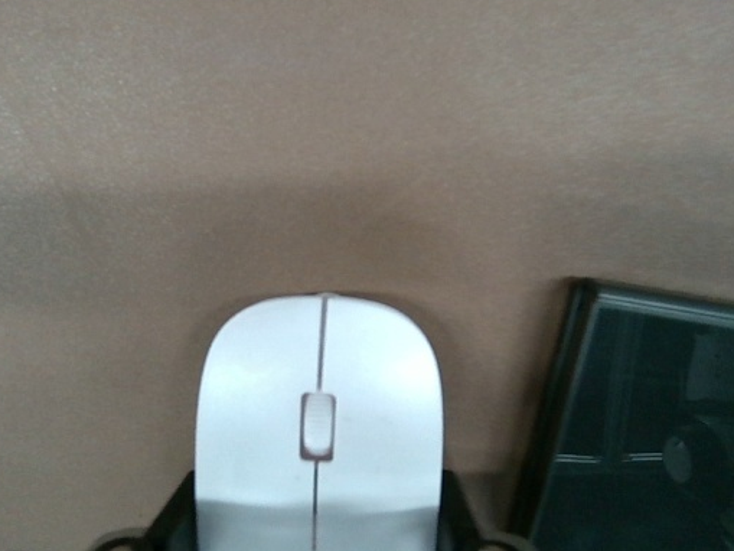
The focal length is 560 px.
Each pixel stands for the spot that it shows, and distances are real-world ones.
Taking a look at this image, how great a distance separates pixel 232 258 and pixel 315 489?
0.189 feet

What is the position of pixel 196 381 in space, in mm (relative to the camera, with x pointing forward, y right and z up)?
(139, -43, -27)

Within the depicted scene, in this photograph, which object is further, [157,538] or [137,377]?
[137,377]

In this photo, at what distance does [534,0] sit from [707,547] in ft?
0.45

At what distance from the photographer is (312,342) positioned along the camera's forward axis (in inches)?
4.97

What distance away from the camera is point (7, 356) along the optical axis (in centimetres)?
14.0

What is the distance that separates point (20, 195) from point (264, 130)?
6.1 centimetres

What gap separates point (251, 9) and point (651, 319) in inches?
4.34

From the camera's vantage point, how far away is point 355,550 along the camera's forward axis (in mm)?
128

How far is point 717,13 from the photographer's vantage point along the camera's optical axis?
0.12m

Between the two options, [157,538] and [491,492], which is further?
[491,492]

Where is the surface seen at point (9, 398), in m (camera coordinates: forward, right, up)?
(0.142, -0.094, -0.032)

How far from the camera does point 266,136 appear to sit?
0.13m

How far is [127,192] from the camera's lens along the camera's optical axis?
13.1 centimetres

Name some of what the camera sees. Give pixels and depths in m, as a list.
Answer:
- mouse (319, 444): 0.127 m

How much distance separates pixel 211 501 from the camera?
128 mm

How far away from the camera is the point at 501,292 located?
0.434ft
